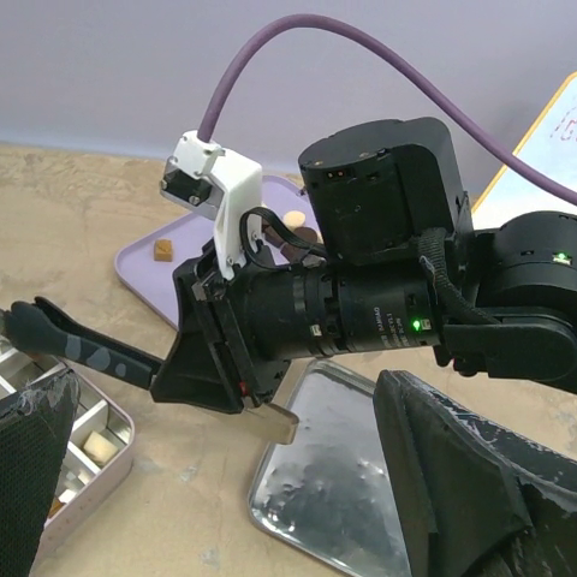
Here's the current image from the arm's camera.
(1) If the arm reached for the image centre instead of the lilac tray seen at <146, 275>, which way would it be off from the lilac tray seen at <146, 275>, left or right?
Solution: right
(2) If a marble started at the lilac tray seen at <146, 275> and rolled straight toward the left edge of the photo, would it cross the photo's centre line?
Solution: no
